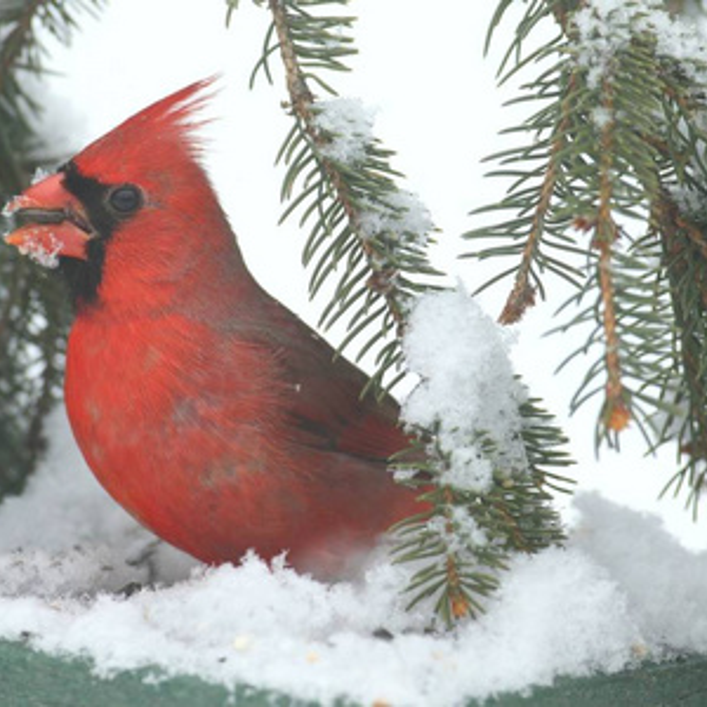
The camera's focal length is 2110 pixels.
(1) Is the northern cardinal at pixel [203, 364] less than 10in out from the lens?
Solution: no
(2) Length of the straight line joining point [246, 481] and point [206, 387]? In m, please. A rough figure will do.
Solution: 0.03
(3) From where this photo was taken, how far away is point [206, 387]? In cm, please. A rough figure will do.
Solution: 53
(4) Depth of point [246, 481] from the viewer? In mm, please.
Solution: 518
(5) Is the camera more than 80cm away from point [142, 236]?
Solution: no
